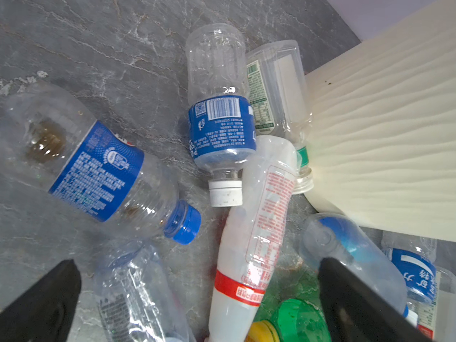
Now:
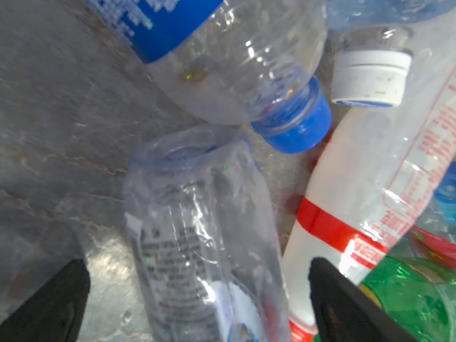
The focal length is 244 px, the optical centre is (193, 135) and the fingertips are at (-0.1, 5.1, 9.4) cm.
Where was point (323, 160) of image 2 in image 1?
[222, 240]
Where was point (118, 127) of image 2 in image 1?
[91, 249]
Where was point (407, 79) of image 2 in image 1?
[242, 191]
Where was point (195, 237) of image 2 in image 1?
[123, 298]
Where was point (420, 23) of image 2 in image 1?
[240, 164]
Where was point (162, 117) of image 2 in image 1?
[116, 238]
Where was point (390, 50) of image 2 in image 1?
[227, 180]
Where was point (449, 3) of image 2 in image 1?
[242, 157]
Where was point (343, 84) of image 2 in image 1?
[212, 198]
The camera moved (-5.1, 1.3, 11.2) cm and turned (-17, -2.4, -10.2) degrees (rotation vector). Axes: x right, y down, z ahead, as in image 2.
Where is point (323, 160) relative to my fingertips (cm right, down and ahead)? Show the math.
Same point in image 1: (222, 240)
Lens distortion: small
Corrected for the turn = (222, 240) rotated by (17, 2.4, 10.2) degrees = (218, 166)
Disparity in x = 218 - 323 = -105 px
Pixels from centre = 218 - 193 = 25 px
Depth = (focal length * move right - pixels from centre * move ahead) / disparity = (244 * (-5.1) - 25 * 11.2) / (-105) = (-1244.4 - 280) / (-105) = -1524.4 / (-105) = 14.5 cm
Right of the camera = (x - centre x) * depth / focal length = (323 - 193) * 14.5 / 244 = 7.7 cm
Down from the camera = (y - centre y) * depth / focal length = (160 - 135) * 14.5 / 244 = 1.5 cm
From the fingertips = (right, down, depth) - fingertips = (7.7, 1.5, 14.5) - (-0.1, 5.1, 9.4) = (7.8, -3.6, 5.1) cm
Between the fingers? no
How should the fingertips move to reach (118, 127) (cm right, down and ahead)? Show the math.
Same point in image 1: (91, 249)
Lens distortion: small, but non-square pixels can throw off triangulation
Depth ≈ 10.2 cm
Right of the camera = (x - centre x) * depth / focal length = (118 - 193) * 10.2 / 244 = -3.1 cm
Down from the camera = (y - centre y) * depth / focal length = (127 - 135) * 10.2 / 244 = -0.3 cm
From the fingertips = (right, down, depth) - fingertips = (-3.1, -0.3, 10.2) - (-0.1, 5.1, 9.4) = (-3.0, -5.4, 0.8) cm
Between the fingers? no
